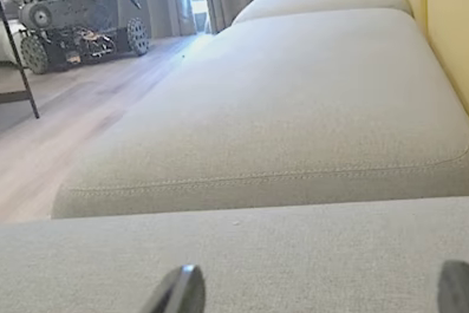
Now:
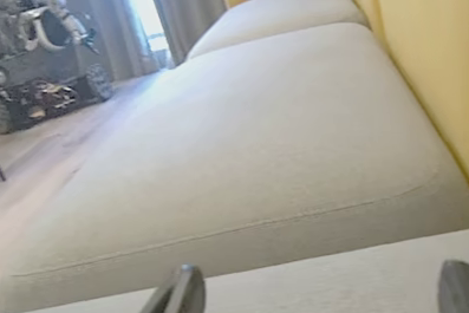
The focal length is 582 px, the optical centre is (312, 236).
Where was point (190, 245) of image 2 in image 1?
[237, 183]
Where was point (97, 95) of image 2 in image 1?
[134, 48]
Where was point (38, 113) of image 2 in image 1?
[74, 59]
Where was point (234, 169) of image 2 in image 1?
[282, 122]
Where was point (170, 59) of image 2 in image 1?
[209, 24]
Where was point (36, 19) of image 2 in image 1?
out of view
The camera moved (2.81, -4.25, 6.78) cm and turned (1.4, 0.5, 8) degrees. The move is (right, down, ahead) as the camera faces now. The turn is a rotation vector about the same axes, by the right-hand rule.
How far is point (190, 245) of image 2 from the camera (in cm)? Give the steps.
In image 1: (237, 183)
Lens distortion: small
Without the rotation = (237, 183) rotated by (-1.4, -0.5, -8) degrees = (226, 209)
Disparity in x = 226 - 190 = 36 px
Pixels from centre = 226 - 312 = -86 px
Depth = (focal length · move right - pixels from centre · move ahead) / disparity = (582 · 2.81 - (-86) · 6.78) / 36 = (1635.42 - (-583.08)) / 36 = 2218.5 / 36 = 61.6 cm
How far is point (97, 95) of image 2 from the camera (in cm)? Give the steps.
In image 1: (134, 48)
Lens distortion: small
Without the rotation = (134, 48) rotated by (-1.4, -0.5, -8) degrees = (106, 90)
Disparity in x = 106 - 97 = 9 px, too small to triangulate
Depth ≈ 330.5 cm
